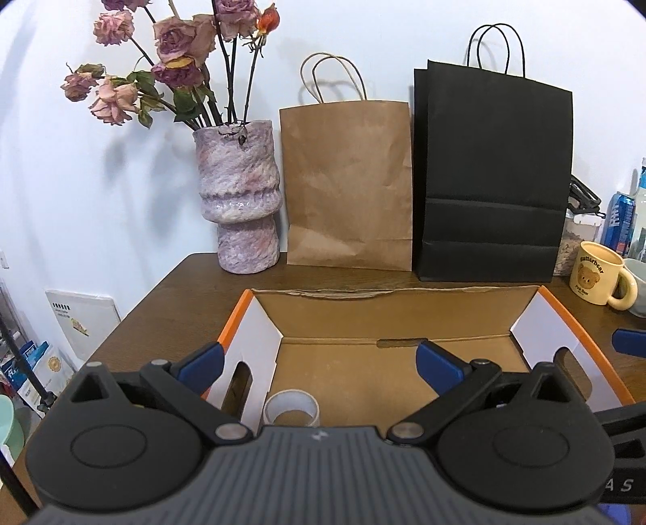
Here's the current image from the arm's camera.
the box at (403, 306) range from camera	30.6 centimetres
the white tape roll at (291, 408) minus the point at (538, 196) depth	-12.6 centimetres
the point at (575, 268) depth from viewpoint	38.0 centimetres
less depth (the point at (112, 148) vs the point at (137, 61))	the point at (137, 61)
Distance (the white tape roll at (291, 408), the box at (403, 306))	15.3 centimetres
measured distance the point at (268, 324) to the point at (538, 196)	43.3 centimetres
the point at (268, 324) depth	31.5 centimetres
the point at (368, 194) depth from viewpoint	45.1 centimetres
